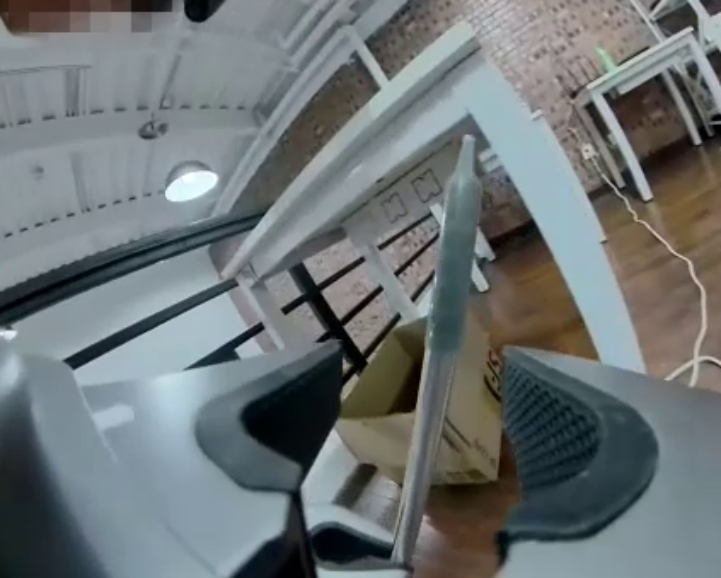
Guess how far point (x=653, y=181) is from the lens. Give it in centimeters. Answer in JSON.
Answer:
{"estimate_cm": 77.8}
is point (x=520, y=86) more distant from the lens than point (x=513, y=210)
Answer in JSON.
Answer:
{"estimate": false}
Say the depth of point (x=394, y=213). Give it in centimeters. Answer in JSON.
Answer:
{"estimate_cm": 69.2}
Is it point (x=249, y=152) or point (x=437, y=174) that's closer to the camera? Answer in JSON.
Answer:
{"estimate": "point (x=437, y=174)"}
How far is point (x=302, y=200) from me, looking through this camera? Give it in centimeters. Answer in JSON.
Answer:
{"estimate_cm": 36.9}
distance point (x=249, y=152) and point (x=520, y=86)
Give it in centimeters. Answer in JSON.
Answer:
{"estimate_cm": 306.1}
Checking: how far is point (x=394, y=213) from point (x=302, y=200)? Give it in centimeters. Answer in JSON.
Answer:
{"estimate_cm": 37.8}
